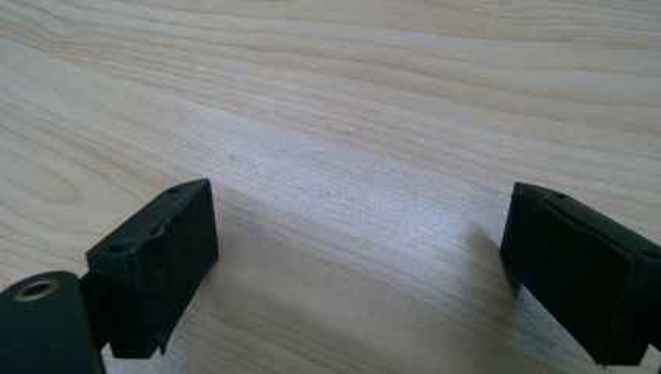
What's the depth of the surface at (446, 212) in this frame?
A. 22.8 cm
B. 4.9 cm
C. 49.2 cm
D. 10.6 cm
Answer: D
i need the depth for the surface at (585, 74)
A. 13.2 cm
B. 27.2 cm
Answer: A
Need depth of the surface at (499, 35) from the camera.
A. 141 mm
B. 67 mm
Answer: A
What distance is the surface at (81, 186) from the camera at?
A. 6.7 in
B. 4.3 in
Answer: B
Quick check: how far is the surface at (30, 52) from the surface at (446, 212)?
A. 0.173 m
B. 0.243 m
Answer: A
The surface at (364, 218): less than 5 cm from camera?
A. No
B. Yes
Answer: A
